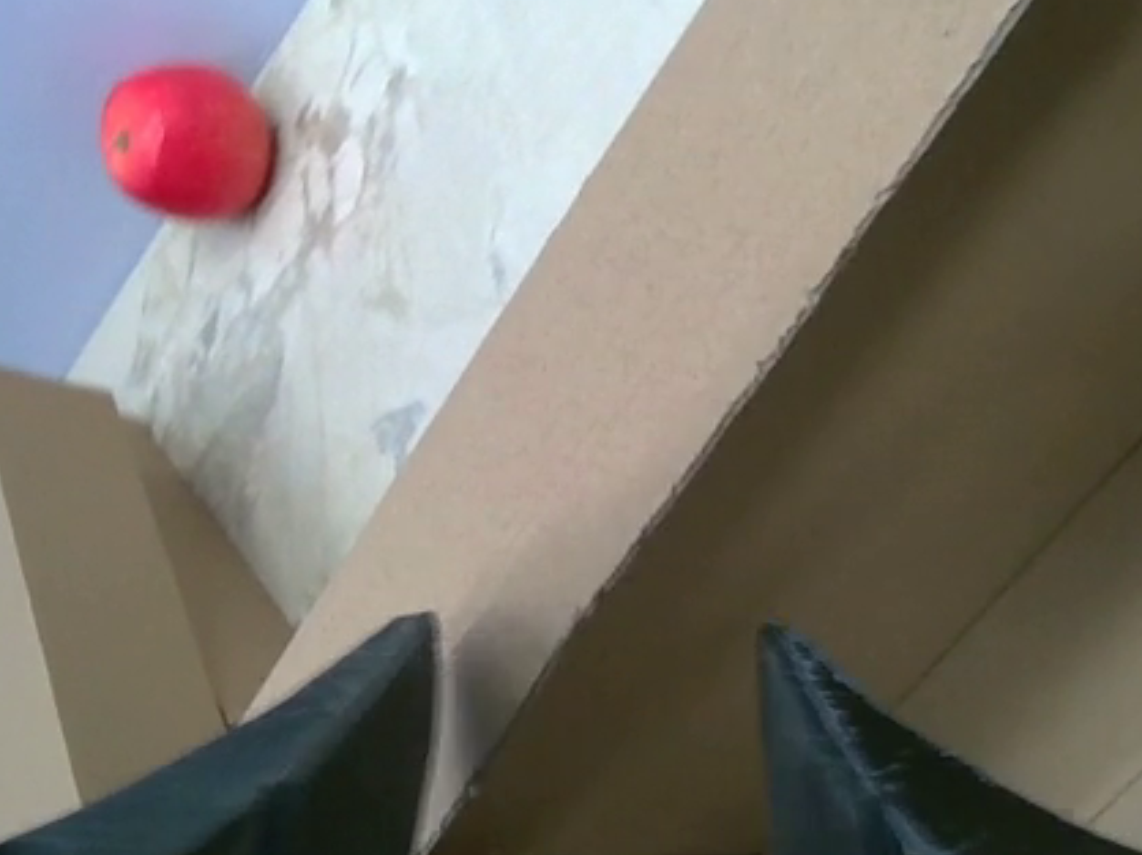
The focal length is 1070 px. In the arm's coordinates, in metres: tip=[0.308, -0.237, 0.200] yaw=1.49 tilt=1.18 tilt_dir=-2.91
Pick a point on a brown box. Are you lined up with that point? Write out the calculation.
Brown box: pixel (20, 651)
Where the gripper would land if lowered vertically: (595, 643)
Offset right in the picture ≈ -0.306 m
Offset up in the picture ≈ 0.014 m
Picture right, in the arm's axes = (cos(yaw), sin(yaw)) = (cos(1.49), sin(1.49)) = (0.081, 0.997)
Picture up, in the arm's axes = (-sin(yaw), cos(yaw)) = (-0.997, 0.081)
Move = offset right × picture right + offset up × picture up = -0.306 × (0.081, 0.997) + 0.014 × (-0.997, 0.081) = (-0.039, -0.304) m
Goal = tip + move = (0.308, -0.237) + (-0.039, -0.304) = (0.269, -0.541) m
Length of the move = √((-0.039)² + (-0.304)²) = 0.306 m
Lined up (within 0.02 m)? 0.306 ≥ 0.02, so no
